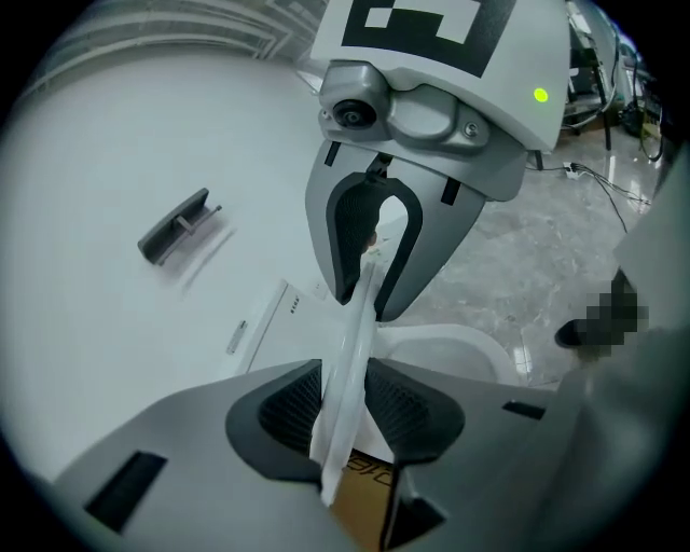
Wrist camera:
what depth is the spot at (316,126) at

The camera is 127 cm from the spot at (316,126).

Tell me the distance from the viewpoint to the spot at (469,182).

The depth is 7 cm.

Which is farther from the spot the photo was taken from, the spot at (243,295) or the spot at (421,210)?

The spot at (243,295) lies farther out.

Between the spot at (243,295) and the spot at (316,126), what's the distance?

About 174 cm.

I'm trying to tell which is farther from the camera, the spot at (357,246) or the spot at (265,318).

The spot at (265,318), it's more distant.

At what distance from the camera does the spot at (418,303) appear?

Close to 90 cm.

I'd like to know the distance between the spot at (469,182) and the spot at (357,246).

About 9 cm.

Judging from the image, how far is the spot at (421,210) from the spot at (418,303)?

I'd say 91 cm.

